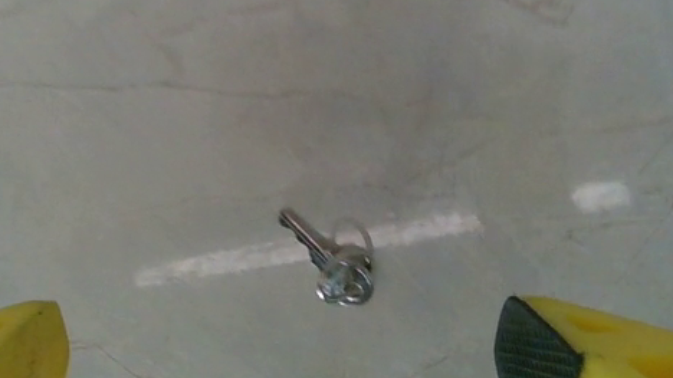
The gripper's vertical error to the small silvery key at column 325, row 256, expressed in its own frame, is 2.2 cm down.
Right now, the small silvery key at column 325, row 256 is 5.0 cm from the gripper tips.
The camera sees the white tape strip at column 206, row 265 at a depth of 15.1 cm.
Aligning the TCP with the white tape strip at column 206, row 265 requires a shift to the left.
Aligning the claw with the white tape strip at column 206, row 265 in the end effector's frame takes 1.9 cm left and 3.0 cm down.
